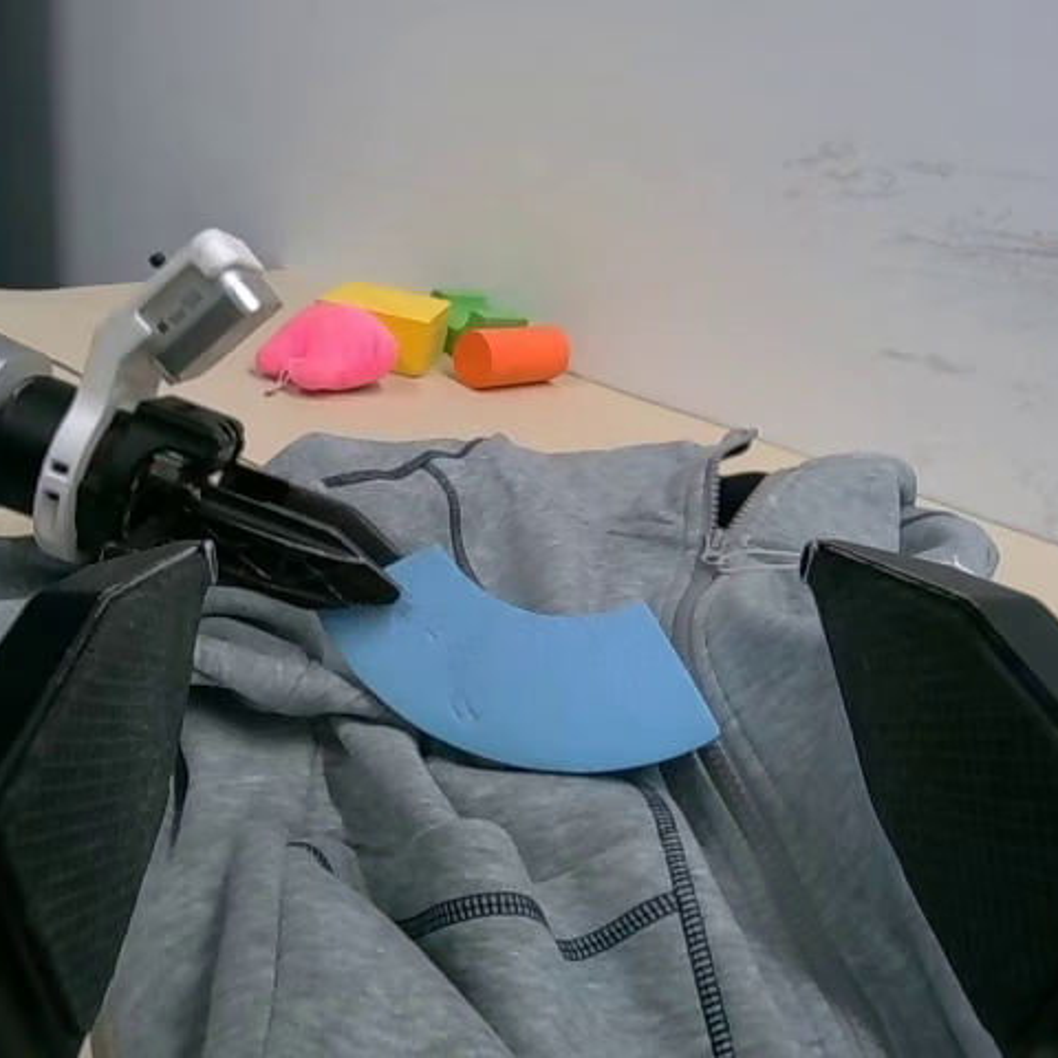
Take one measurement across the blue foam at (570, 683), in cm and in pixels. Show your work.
Physical size: about 13.4 cm
Edge pixels: (322, 614), (715, 724)
Apparent size = sqrt((715 - 322)^2 + (724 - 614)^2) = 408 px
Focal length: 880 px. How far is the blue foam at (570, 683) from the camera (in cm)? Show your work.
Distance from the camera = focal length * physical size / apparent size = 880 * 13.4 / 408 = 28.9 cm
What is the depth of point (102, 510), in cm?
27.5
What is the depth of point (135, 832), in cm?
7.7
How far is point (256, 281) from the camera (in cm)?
26.0
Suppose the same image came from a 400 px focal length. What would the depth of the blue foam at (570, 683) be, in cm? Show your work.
Distance from the camera = focal length * physical size / apparent size = 400 * 13.4 / 408 = 13.1 cm
